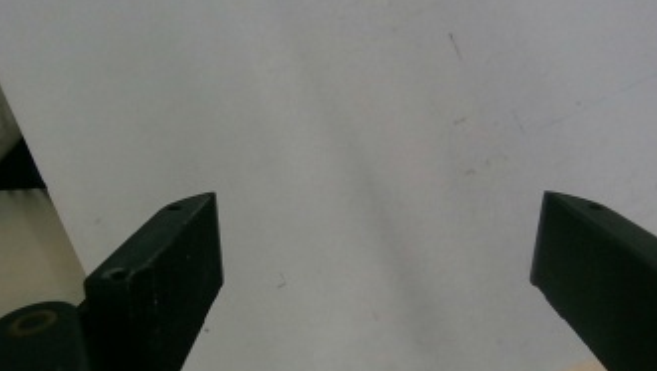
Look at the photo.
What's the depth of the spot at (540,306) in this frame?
around 22.1 centimeters

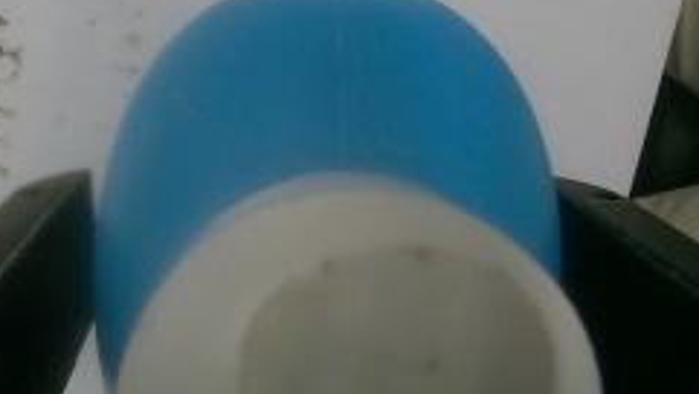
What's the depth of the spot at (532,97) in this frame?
around 23.3 centimeters

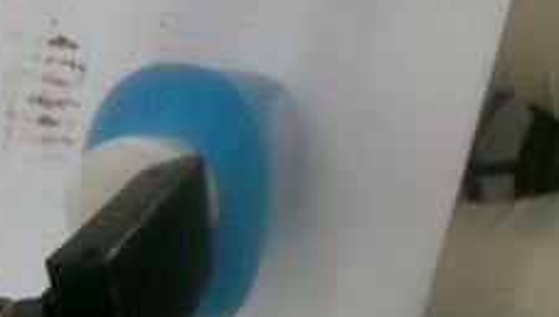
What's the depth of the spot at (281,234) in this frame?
around 31.6 centimeters

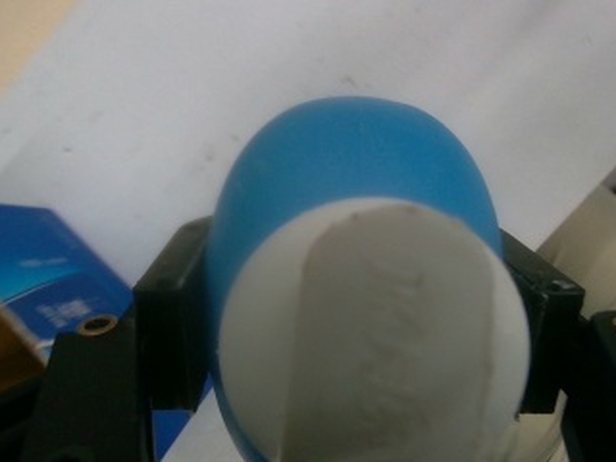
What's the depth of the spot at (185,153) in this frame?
around 41.2 centimeters

